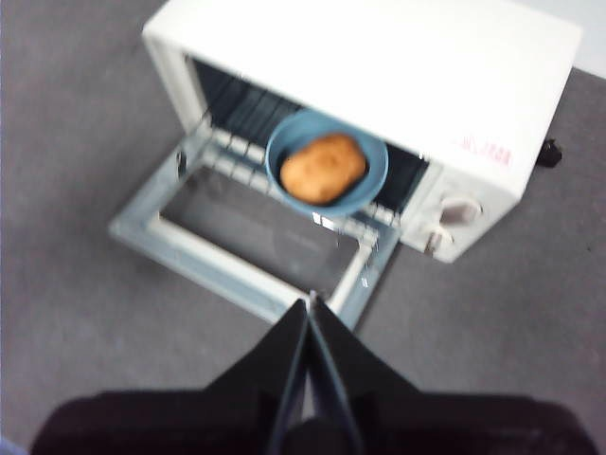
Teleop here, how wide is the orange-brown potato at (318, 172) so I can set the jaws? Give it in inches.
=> About 2.3 in
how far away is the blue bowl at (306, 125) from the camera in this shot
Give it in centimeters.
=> About 43.2 cm
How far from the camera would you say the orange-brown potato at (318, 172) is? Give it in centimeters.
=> About 40.2 cm
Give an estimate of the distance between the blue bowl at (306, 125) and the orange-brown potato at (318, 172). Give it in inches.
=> About 2.4 in
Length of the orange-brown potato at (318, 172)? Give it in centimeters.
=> About 8.3 cm
